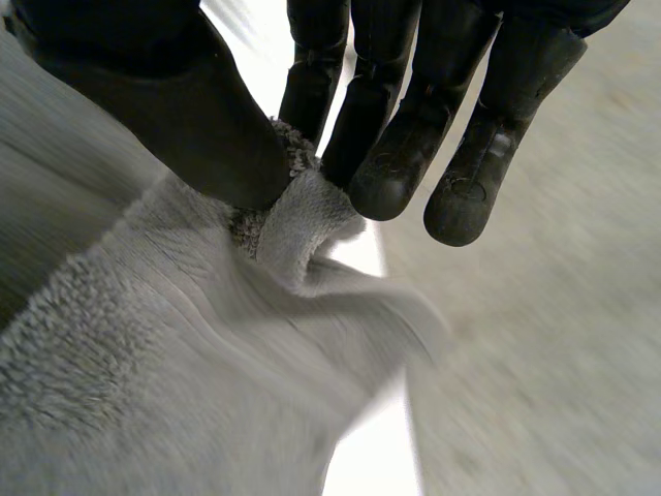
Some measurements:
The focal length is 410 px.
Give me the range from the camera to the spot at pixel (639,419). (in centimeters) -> 49
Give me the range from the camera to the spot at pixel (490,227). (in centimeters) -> 63
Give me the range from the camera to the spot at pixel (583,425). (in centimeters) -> 51
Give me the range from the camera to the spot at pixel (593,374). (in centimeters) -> 52
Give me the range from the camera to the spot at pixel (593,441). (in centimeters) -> 51
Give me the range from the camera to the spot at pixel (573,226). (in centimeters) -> 58
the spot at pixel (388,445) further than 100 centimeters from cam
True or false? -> false
